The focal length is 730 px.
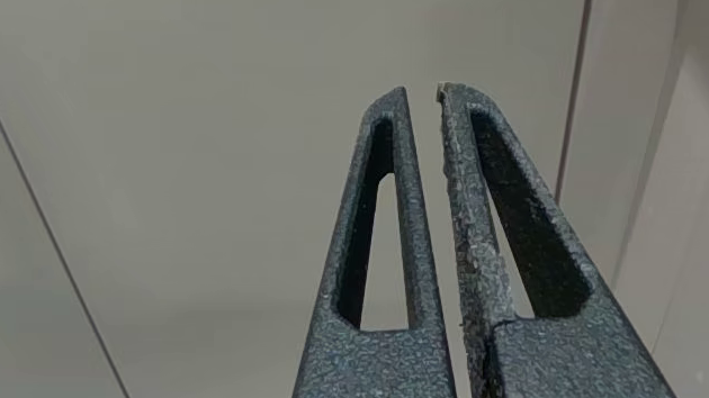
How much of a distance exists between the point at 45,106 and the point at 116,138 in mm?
41

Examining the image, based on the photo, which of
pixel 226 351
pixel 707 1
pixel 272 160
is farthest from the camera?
pixel 226 351

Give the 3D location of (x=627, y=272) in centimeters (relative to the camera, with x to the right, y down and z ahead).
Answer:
(18.2, 4.9, 48.4)

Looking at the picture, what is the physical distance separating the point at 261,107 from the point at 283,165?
0.04 m

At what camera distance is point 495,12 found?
0.36m

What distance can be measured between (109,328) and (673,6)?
1.390ft

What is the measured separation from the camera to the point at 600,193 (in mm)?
446

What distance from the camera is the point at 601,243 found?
478mm

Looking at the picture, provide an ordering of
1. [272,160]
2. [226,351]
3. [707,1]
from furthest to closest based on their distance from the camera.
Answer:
[226,351]
[272,160]
[707,1]

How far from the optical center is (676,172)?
1.280 feet

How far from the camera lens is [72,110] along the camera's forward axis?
39.8 cm

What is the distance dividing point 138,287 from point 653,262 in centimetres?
33.3

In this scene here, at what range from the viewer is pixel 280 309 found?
20.38 inches

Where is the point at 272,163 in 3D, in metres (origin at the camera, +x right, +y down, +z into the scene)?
(-0.047, -0.021, 0.425)

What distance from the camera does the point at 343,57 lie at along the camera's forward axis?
1.233ft

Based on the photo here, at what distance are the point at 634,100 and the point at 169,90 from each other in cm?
25.6

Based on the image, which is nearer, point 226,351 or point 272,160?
point 272,160

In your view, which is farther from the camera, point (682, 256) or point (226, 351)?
point (226, 351)

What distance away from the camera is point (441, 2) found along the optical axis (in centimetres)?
35.4

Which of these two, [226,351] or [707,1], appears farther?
[226,351]

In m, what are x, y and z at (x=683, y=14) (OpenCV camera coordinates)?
(0.167, -0.094, 0.356)

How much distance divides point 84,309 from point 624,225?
36.8 centimetres

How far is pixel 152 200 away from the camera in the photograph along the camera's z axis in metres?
0.45
